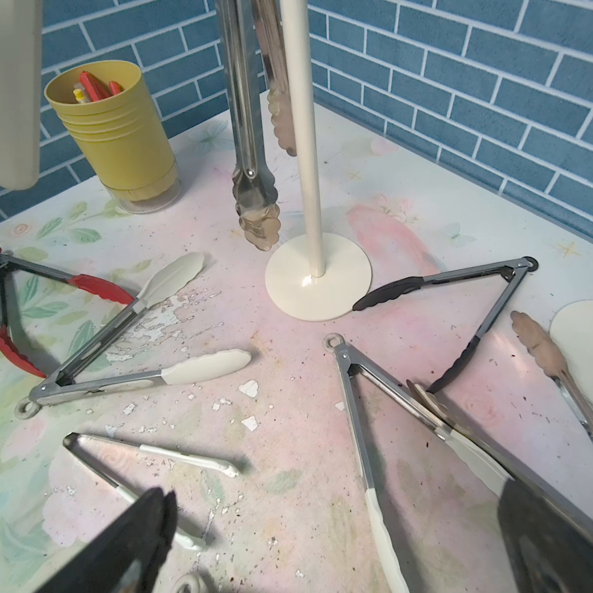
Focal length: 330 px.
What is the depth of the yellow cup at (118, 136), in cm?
43.2
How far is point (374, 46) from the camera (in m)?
0.580
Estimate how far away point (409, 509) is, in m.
0.301
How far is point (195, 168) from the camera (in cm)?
58.9
